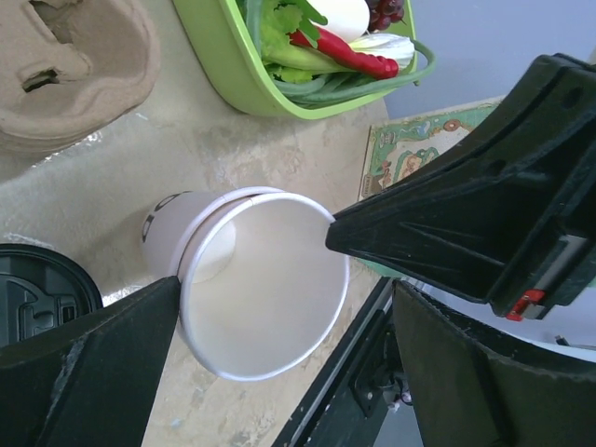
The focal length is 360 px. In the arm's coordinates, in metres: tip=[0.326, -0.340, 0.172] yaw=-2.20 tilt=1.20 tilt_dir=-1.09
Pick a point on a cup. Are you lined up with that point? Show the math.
Cup: pixel (265, 286)
Spot straight below the gripper: (113, 282)
Error right in the picture ≈ 0.041 m
Error up in the picture ≈ -0.001 m
Picture right, in the arm's axes = (cos(yaw), sin(yaw)) = (cos(-2.20), sin(-2.20)) = (-0.589, -0.808)
Picture up, in the arm's axes = (-sin(yaw), cos(yaw)) = (0.808, -0.589)
Move = error right × picture right + error up × picture up = 0.041 × (-0.589, -0.808) + (-0.001) × (0.808, -0.589) = (-0.025, -0.033) m
Goal = tip + move = (0.326, -0.340) + (-0.025, -0.033) = (0.301, -0.373) m
Distance to move = √((-0.025)² + (-0.033)²) = 0.041 m
Lined up (within 0.02 m)? 0.041 ≥ 0.02, so no
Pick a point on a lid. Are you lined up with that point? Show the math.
Lid: pixel (47, 291)
Spot straight below the gripper: (113, 282)
Error right in the picture ≈ -0.041 m
Error up in the picture ≈ -0.005 m
Picture right, in the arm's axes = (cos(yaw), sin(yaw)) = (cos(-2.20), sin(-2.20)) = (-0.589, -0.808)
Picture up, in the arm's axes = (-sin(yaw), cos(yaw)) = (0.808, -0.589)
Move = error right × picture right + error up × picture up = -0.041 × (-0.589, -0.808) + (-0.005) × (0.808, -0.589) = (0.020, 0.036) m
Goal = tip + move = (0.326, -0.340) + (0.020, 0.036) = (0.346, -0.304) m
Distance to move = √(0.020² + 0.036²) = 0.041 m
Lined up (within 0.02 m)? 0.041 ≥ 0.02, so no
